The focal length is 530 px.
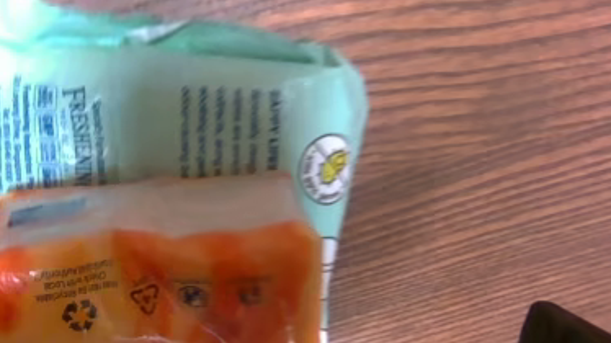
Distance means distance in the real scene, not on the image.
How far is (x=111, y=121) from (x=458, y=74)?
0.553 feet

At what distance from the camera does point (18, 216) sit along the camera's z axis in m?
0.080

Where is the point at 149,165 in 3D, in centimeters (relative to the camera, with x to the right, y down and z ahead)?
(-2.7, -0.1, 9.0)

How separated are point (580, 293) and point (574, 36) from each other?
0.115 metres

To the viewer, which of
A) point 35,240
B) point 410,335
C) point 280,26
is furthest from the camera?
point 410,335

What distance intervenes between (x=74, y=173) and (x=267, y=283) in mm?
40

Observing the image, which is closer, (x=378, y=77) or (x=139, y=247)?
(x=139, y=247)

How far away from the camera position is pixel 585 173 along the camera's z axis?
24.8 cm

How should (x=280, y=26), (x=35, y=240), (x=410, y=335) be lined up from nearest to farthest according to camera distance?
(x=35, y=240)
(x=280, y=26)
(x=410, y=335)

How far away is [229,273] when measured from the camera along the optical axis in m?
0.077

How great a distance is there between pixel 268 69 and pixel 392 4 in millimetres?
134

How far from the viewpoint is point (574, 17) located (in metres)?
0.231

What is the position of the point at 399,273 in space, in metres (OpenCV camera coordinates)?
(0.039, 0.043, 0.237)

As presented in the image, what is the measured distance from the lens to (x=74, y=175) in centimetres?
8.9

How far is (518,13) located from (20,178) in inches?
7.99

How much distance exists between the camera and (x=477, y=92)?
22.8cm

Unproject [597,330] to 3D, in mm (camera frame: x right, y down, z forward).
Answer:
(42, 23, 84)

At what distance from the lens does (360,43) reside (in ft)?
0.693

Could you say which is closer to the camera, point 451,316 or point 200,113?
point 200,113

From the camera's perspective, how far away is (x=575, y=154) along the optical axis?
0.245 m

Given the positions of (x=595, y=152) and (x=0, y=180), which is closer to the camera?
(x=0, y=180)

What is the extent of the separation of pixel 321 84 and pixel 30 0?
0.181 ft

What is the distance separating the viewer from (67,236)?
7.6cm
